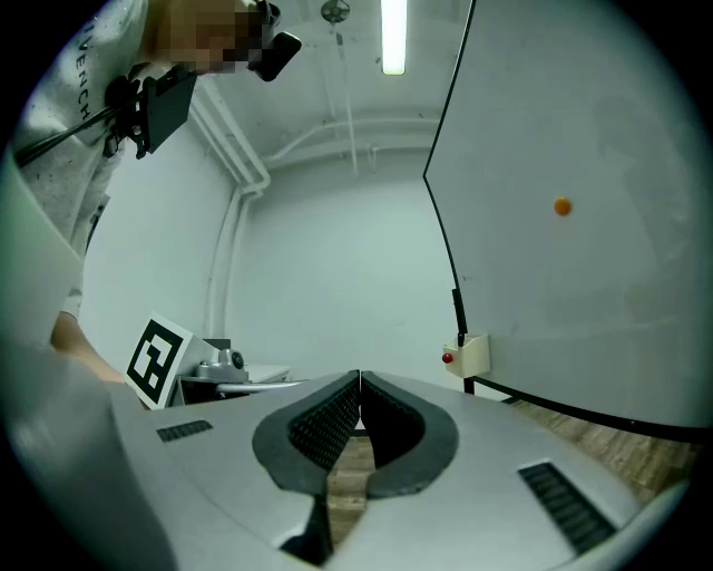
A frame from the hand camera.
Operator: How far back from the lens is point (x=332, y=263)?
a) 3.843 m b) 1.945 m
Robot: b
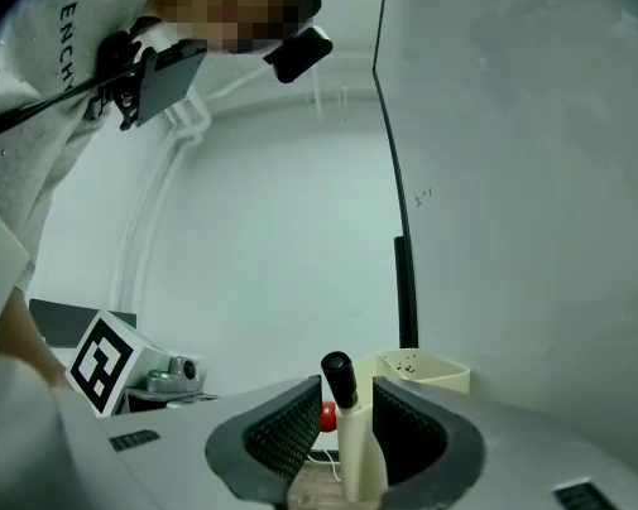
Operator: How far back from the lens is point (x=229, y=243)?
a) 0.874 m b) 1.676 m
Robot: b
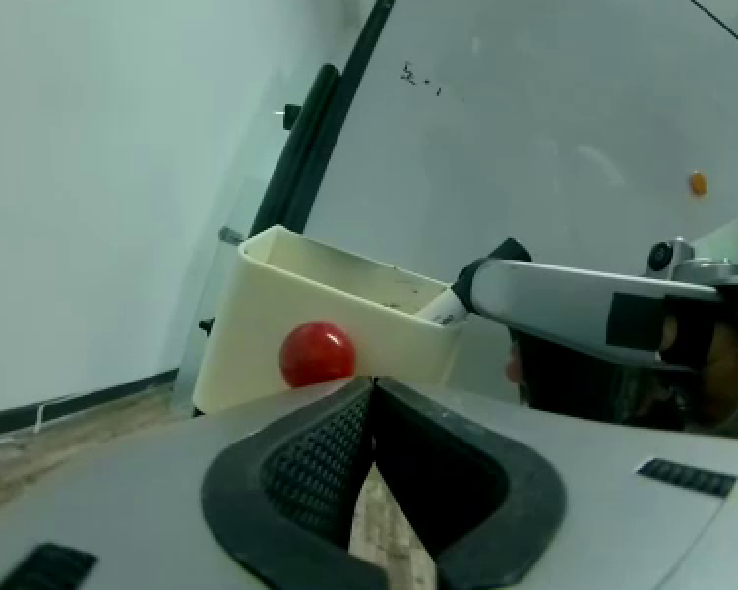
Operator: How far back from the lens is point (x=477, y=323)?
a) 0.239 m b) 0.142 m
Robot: a
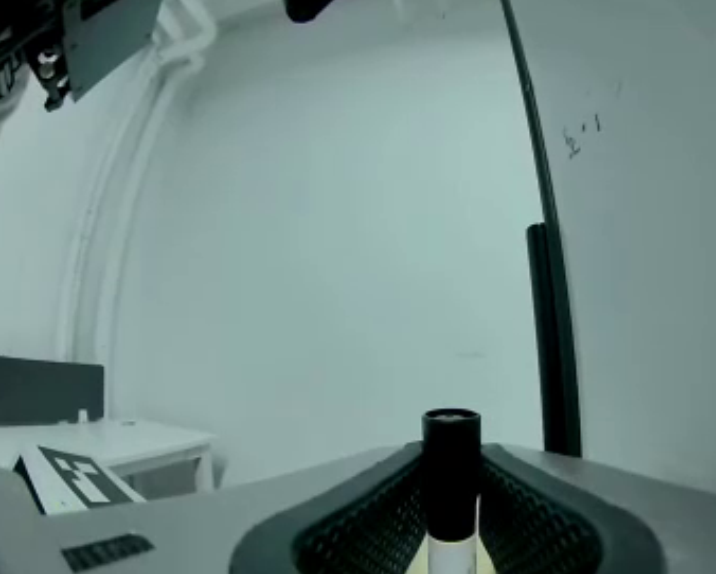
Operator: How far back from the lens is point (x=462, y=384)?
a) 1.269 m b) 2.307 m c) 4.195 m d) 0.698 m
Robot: a
